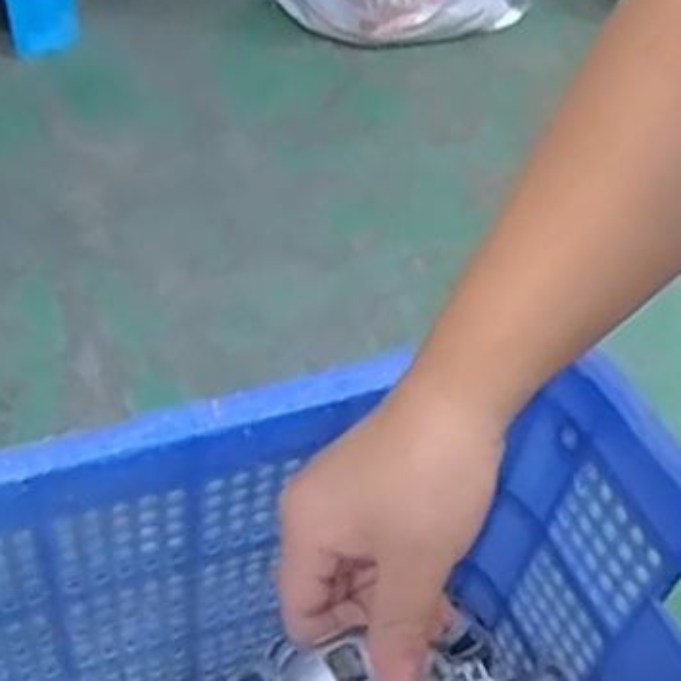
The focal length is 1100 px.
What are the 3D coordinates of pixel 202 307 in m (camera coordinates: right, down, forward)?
(-0.163, -0.038, 1.296)

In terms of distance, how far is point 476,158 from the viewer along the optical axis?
1476 millimetres

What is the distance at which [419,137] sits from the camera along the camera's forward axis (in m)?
1.501

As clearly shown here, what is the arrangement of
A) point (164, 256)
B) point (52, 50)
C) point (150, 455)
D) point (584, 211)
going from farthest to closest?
point (52, 50) → point (164, 256) → point (150, 455) → point (584, 211)

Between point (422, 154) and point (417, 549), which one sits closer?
point (417, 549)

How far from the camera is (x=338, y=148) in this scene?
4.887 ft

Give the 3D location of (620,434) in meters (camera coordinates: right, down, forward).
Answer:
(0.126, 0.043, 0.501)

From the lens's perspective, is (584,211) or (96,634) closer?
(584,211)

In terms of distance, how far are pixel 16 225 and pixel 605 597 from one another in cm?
101.4

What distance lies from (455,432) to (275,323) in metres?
0.921

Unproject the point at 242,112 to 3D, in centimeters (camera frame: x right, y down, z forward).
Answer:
(-13.6, -31.6, 153.3)

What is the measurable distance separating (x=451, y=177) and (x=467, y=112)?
13.2cm

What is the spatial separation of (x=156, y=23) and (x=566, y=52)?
0.606 meters

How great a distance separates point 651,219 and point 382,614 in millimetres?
164

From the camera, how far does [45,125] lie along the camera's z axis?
1495mm

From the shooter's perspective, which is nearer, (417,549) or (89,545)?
(417,549)

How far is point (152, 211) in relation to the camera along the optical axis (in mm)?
1405

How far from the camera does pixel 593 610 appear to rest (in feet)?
1.823

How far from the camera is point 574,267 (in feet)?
1.241

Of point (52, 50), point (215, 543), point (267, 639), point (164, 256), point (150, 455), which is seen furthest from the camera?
point (52, 50)

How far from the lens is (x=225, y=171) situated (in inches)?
57.82

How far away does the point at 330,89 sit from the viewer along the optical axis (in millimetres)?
1553

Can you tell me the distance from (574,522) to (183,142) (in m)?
1.060
